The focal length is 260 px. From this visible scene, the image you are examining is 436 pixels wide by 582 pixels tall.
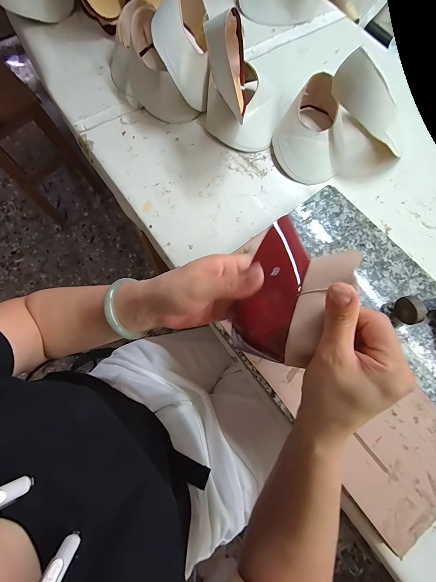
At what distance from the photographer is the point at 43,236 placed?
121.5 centimetres

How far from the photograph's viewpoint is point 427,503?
0.29m

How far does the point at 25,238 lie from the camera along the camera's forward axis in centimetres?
121.2

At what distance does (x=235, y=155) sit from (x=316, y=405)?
0.41 m

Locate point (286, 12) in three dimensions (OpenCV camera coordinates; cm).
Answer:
(14.4, -58.3, 54.4)

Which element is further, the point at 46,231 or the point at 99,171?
the point at 46,231

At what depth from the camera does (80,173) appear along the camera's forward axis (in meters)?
1.31

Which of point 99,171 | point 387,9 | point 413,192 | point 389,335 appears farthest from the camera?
point 387,9

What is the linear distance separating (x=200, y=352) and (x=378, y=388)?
0.33 meters

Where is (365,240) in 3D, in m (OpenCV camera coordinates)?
(0.215, -0.075, 0.380)

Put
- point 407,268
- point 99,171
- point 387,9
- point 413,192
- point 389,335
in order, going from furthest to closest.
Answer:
point 387,9
point 99,171
point 413,192
point 407,268
point 389,335

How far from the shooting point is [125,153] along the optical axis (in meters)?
0.45

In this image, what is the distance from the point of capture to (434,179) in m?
0.44

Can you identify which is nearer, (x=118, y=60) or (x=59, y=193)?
(x=118, y=60)

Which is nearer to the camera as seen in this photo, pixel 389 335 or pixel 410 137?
pixel 389 335

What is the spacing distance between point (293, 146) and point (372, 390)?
1.317ft

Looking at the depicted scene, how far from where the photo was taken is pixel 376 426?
0.31 metres

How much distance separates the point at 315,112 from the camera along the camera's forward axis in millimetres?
485

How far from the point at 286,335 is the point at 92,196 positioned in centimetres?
137.7

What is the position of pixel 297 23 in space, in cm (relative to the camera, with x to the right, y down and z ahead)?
(16.7, -56.2, 54.6)

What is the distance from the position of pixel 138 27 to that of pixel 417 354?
0.67 meters

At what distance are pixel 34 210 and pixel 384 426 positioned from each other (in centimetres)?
151.7

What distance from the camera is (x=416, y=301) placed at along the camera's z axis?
32.1cm
